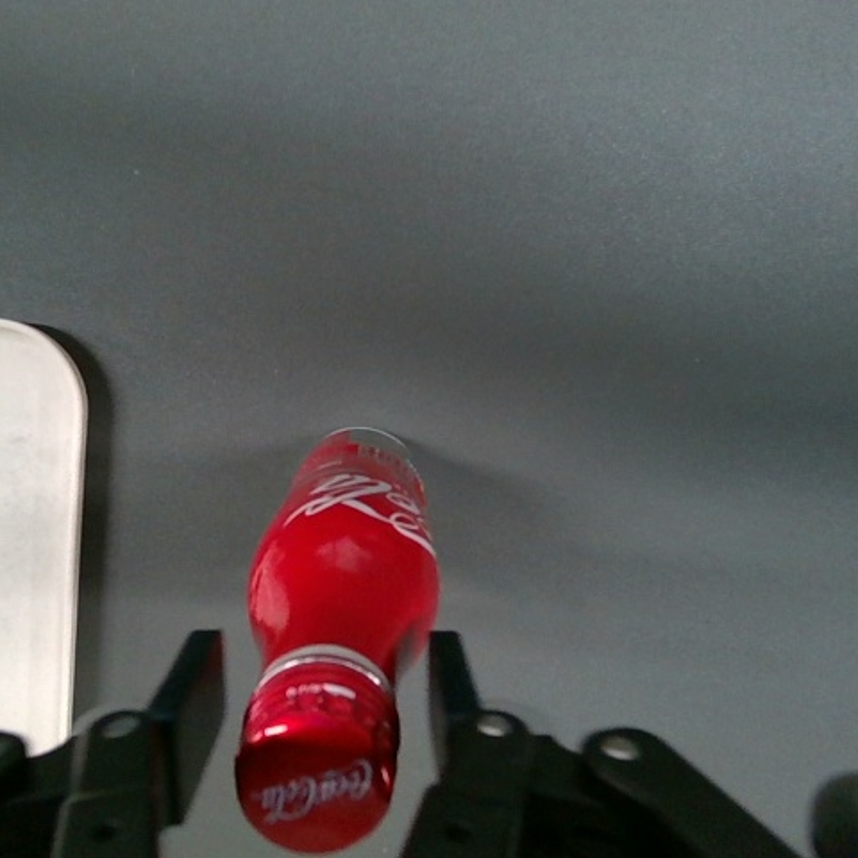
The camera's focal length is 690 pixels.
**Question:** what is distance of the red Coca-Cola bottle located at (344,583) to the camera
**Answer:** I'd say 6 in.

